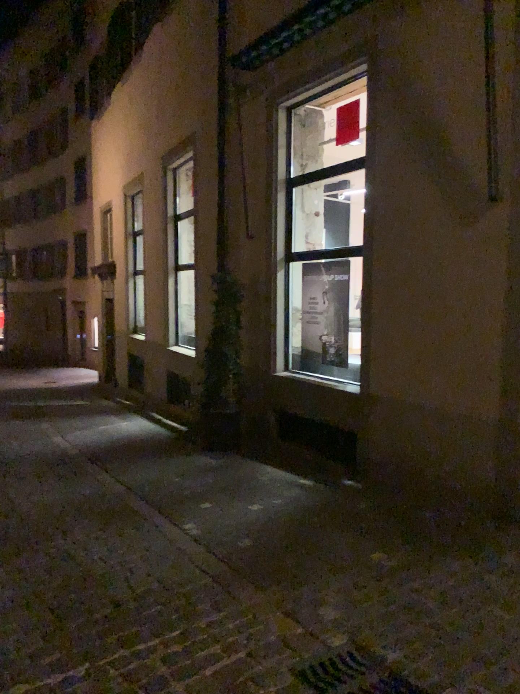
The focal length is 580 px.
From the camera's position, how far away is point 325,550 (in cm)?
391

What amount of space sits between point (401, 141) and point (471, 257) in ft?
4.11

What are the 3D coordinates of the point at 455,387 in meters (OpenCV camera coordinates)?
(1.52, 0.37, 4.48)

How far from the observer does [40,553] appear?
3.91 m

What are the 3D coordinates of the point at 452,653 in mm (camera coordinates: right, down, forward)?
(904, 1466, 2693)

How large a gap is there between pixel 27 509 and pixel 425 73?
187 inches

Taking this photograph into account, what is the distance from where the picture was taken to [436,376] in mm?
4645

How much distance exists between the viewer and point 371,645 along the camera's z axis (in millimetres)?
2797

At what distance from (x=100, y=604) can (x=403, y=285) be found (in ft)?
10.8

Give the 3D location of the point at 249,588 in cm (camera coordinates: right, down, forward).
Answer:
(-6, 148, 343)

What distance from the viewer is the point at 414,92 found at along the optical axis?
15.5ft

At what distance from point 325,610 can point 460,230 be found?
2861 mm

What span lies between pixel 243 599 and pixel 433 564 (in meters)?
1.22

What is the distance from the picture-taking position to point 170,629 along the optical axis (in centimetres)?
300

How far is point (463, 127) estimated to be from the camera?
4336mm

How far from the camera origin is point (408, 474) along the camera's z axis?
4883mm

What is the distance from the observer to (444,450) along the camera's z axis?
179 inches

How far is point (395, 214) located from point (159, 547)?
3.25m
